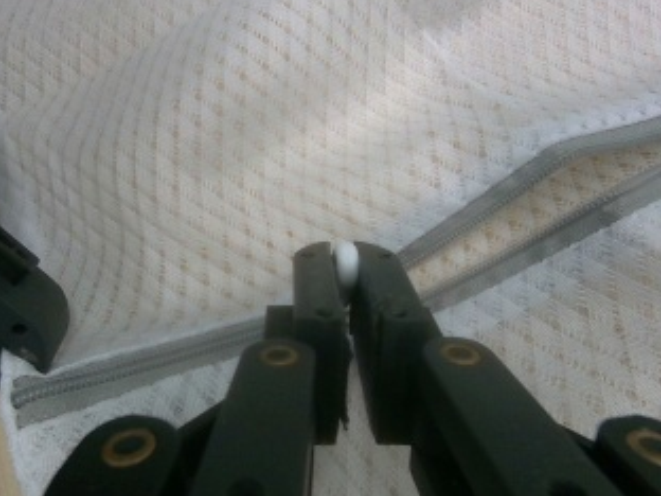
Operator: In terms of distance from the camera, does the zipper seen at (x=598, y=145) exceed the spot at pixel (x=18, y=34)?
Robot: no
Operator: Estimate depth: the spot at pixel (x=337, y=388). (in cm)
Robot: ~7.6 centimetres
Operator: hey which is further back, the spot at pixel (x=301, y=251) or the spot at pixel (x=304, y=149)
Robot: the spot at pixel (x=304, y=149)
Operator: Find the distance between the spot at pixel (x=450, y=98) and the camera. (in cm)
Robot: ~13.4 centimetres
Operator: How far into the scene is the spot at pixel (x=507, y=193), counting from the camera in cm?
Robot: ~12.7 centimetres
Operator: Measure the straight-line distance from the spot at pixel (x=407, y=22) to the zipper seen at (x=598, y=145). (in cm)
Robot: ~6.4 centimetres
